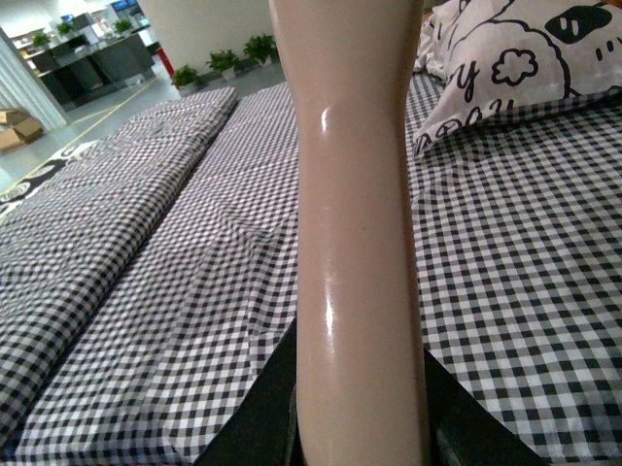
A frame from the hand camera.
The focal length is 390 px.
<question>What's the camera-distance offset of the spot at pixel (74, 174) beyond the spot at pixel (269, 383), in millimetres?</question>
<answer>It's 1119 millimeters deeper.</answer>
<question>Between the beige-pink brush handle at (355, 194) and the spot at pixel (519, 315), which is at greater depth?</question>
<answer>That's the spot at pixel (519, 315).</answer>
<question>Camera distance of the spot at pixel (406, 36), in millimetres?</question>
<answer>The camera is 85 millimeters from the spot at pixel (406, 36).</answer>
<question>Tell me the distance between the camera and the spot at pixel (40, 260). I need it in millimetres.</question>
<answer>Estimated at 828 millimeters.</answer>
